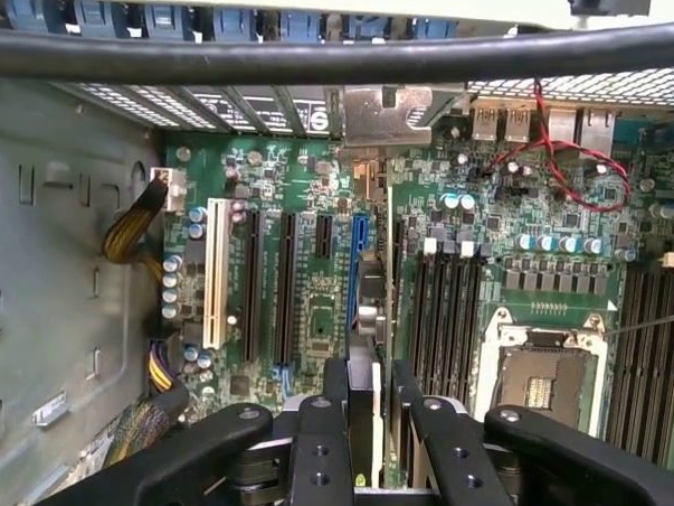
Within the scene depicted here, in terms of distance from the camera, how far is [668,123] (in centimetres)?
23.7

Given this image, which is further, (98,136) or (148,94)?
(98,136)

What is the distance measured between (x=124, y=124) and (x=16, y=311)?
109 millimetres

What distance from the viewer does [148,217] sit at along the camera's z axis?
0.637 feet

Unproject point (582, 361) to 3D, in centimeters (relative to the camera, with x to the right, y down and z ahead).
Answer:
(14.7, 6.5, 26.2)

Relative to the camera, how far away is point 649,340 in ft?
0.863

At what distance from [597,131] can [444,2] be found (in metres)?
0.163

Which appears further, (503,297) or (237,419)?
(503,297)

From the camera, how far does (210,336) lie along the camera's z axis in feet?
0.821

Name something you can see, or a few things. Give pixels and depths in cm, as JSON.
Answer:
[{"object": "gpu", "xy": [376, 320], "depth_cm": 15.0}, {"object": "empty CPU socket", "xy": [541, 380], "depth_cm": 26.4}]

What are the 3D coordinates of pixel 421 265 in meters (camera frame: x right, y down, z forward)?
(0.049, 0.007, 0.255)

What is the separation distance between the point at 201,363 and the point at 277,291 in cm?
6.2

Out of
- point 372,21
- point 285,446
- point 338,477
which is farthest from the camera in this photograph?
point 372,21

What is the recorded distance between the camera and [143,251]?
0.242 m

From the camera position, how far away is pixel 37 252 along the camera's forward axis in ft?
0.534

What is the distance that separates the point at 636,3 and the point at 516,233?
165mm

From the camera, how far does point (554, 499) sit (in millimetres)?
92

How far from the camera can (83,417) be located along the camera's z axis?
200 mm
